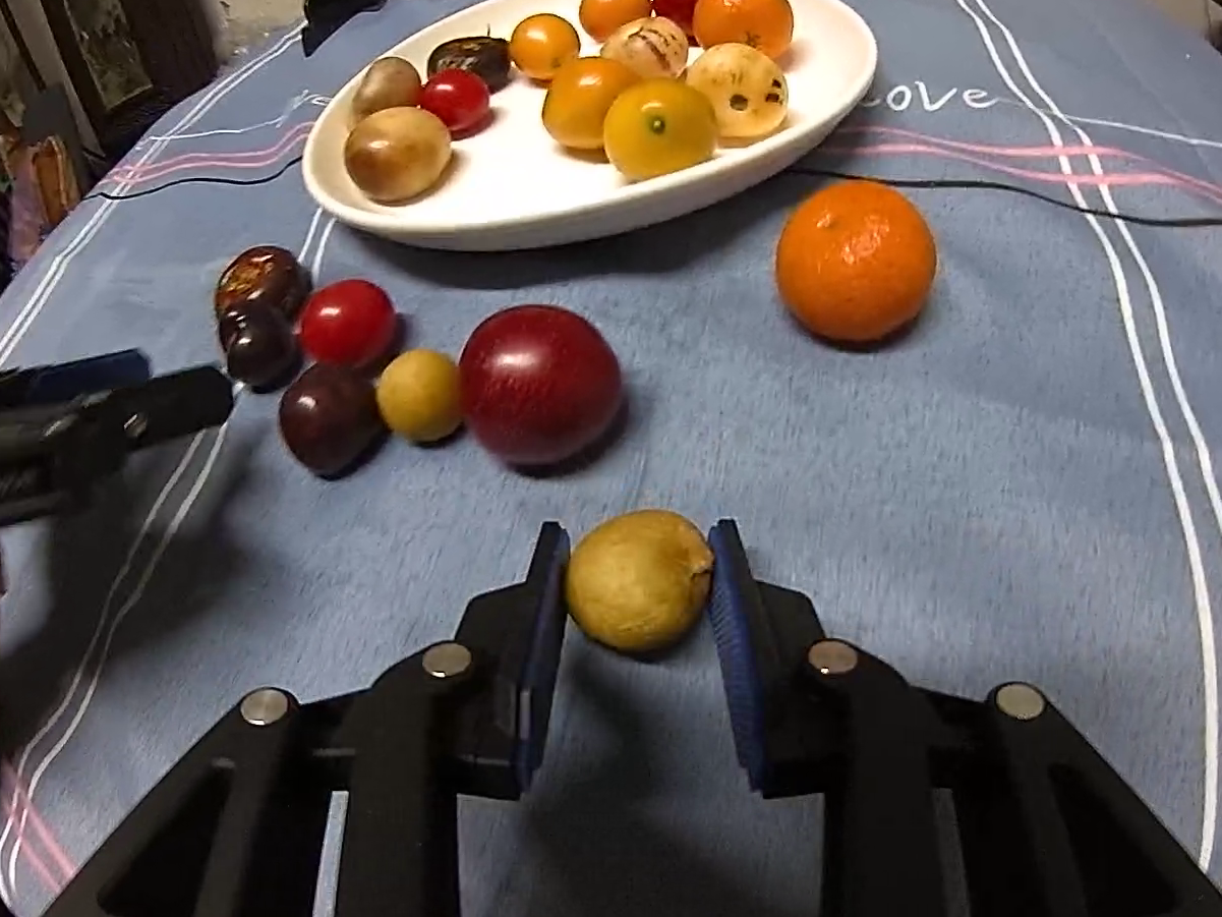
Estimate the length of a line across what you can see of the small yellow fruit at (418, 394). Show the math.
Actual size ≈ 2.5 cm
Edges: (415, 349), (422, 445)
Size in pixels = √((422 - 415)² + (445 - 349)²) = 96 px
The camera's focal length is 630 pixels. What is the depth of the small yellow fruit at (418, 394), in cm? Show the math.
Depth = focal length × actual size / size in pixels = 630 × 2.5 / 96 = 16.4 cm
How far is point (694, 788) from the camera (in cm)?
10.4
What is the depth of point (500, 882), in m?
0.09
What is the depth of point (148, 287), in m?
0.26
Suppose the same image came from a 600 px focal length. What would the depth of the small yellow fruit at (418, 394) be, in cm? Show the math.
Depth = focal length × actual size / size in pixels = 600 × 2.5 / 96 = 15.6 cm
